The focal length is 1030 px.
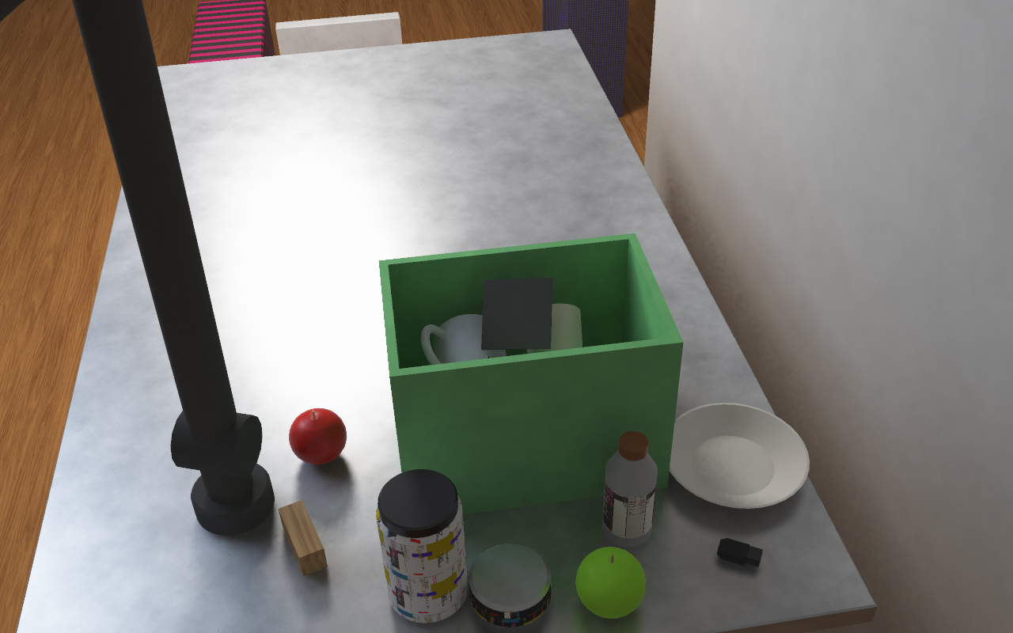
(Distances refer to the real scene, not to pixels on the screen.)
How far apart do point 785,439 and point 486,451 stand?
37.0 centimetres

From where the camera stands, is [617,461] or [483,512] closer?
[617,461]

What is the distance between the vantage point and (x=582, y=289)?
48.53 inches

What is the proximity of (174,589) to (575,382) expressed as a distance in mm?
480

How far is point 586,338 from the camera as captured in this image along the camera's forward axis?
1282 mm

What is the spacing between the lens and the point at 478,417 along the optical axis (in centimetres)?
107.4

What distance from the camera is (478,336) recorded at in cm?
116.6

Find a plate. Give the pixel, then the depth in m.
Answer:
[737, 456], 1.220 m

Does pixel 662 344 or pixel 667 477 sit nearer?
pixel 662 344

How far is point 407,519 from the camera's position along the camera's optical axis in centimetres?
97.0

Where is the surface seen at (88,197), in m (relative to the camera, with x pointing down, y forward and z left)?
(-0.386, 3.338, 1.355)

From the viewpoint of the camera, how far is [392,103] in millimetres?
1948

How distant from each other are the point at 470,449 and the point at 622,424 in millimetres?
166

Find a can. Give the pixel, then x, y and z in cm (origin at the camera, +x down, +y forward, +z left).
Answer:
(510, 585), at (27.4, 104.6, -0.4)

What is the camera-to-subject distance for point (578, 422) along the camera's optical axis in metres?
1.100

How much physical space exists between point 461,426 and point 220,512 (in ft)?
0.951

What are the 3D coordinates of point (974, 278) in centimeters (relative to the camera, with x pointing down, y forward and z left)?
(-4.2, 114.2, -51.9)

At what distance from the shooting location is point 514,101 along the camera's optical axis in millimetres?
1942
